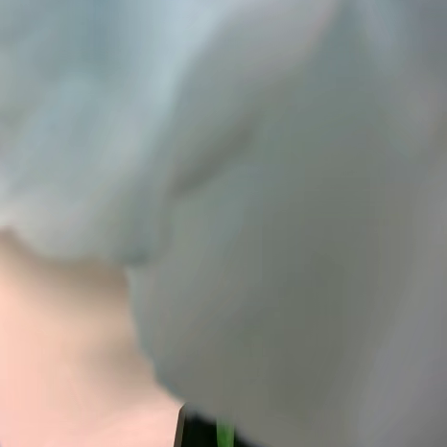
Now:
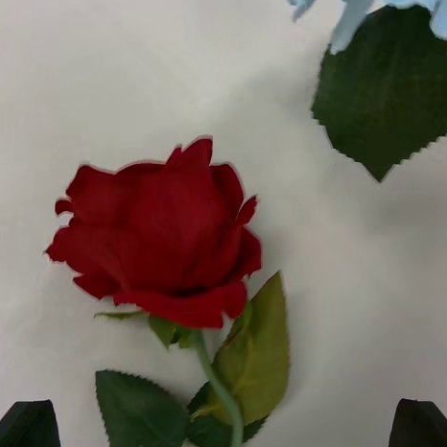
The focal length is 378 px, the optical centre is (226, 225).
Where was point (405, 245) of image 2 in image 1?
out of view
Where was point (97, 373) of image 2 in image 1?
out of view
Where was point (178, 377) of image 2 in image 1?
out of view
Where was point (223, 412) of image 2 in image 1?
out of view
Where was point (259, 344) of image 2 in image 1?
out of view
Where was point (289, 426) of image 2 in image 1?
out of view
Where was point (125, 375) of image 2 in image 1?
out of view
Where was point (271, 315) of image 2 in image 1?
out of view
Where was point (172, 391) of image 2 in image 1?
out of view
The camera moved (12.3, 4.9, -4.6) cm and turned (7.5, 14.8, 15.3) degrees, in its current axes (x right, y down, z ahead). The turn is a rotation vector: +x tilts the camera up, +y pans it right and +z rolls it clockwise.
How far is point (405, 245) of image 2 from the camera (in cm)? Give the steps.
Same point in image 1: out of view, so can't triangulate
Depth ≈ 23.3 cm
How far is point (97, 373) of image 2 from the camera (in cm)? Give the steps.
Same point in image 1: out of view, so can't triangulate
Depth ≈ 17.3 cm
